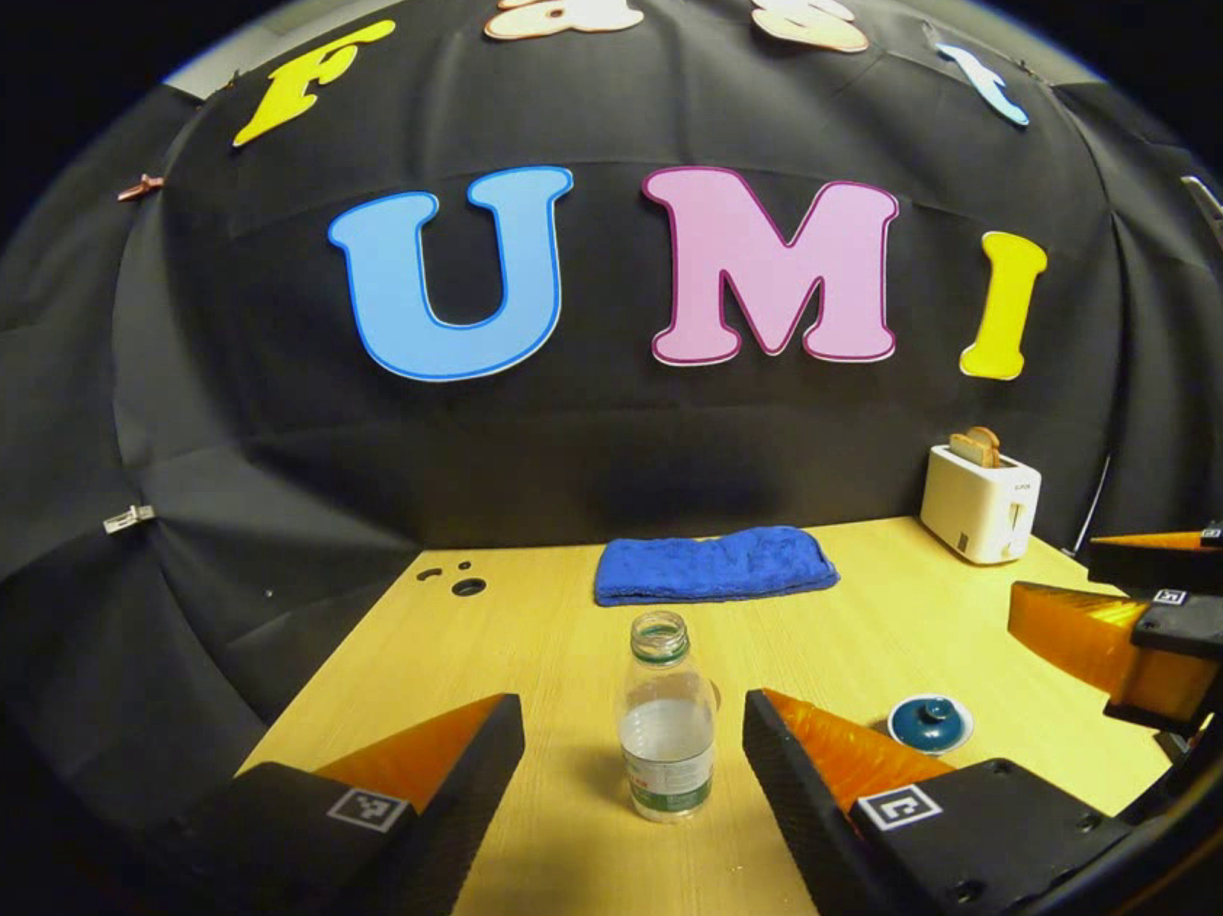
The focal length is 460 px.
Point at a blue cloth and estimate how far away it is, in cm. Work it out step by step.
Location: (766, 562)
Edges: (597, 577), (824, 556)
Span in pixels = √((824 - 597)² + (577 - 556)²) = 228 px
Actual span ≈ 31.9 cm
Distance from the camera = focal length × actual span / span in pixels = 460 × 31.9 / 228 = 64.4 cm
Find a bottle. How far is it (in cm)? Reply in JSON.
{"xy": [663, 710], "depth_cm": 22.1}
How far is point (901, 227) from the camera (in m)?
0.47
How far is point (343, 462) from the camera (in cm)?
60.3
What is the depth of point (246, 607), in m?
0.54
